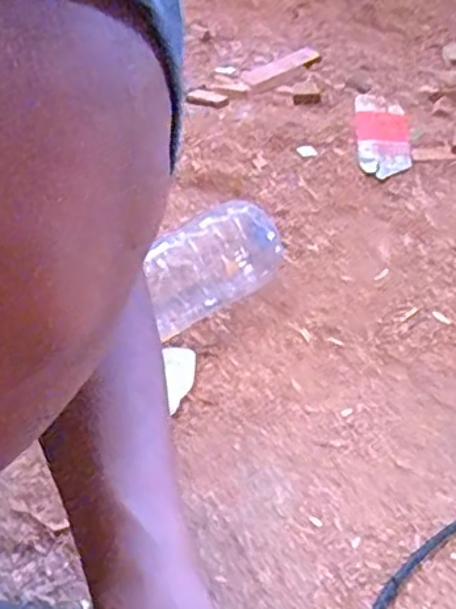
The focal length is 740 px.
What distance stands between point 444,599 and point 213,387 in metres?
0.261

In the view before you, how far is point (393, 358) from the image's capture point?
2.265 ft

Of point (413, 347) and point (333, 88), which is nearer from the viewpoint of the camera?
point (413, 347)

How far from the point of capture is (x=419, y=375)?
672 millimetres

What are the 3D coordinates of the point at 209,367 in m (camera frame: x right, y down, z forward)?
(-0.017, 0.058, 0.684)

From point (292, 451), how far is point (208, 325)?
16.2cm

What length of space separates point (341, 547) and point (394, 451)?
10.0cm

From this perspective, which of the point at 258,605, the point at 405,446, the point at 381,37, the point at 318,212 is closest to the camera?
the point at 258,605

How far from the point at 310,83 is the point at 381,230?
0.350 metres

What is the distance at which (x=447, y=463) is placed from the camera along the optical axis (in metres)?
0.598

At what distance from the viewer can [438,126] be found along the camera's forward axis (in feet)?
3.284

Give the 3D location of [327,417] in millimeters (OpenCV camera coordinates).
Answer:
(87, 98, 642)

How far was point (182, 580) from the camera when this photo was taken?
1.093 ft

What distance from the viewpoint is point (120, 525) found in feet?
1.091

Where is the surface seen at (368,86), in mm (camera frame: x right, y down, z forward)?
(208, -323, 1101)

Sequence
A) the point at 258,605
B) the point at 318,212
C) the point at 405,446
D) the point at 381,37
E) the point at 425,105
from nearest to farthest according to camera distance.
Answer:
the point at 258,605 < the point at 405,446 < the point at 318,212 < the point at 425,105 < the point at 381,37

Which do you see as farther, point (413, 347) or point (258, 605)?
point (413, 347)

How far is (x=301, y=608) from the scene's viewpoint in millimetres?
514

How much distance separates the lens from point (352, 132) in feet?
3.300

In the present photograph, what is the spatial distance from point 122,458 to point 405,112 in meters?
0.829

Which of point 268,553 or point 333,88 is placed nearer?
point 268,553

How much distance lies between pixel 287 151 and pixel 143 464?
0.697m

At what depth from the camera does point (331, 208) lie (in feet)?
2.910
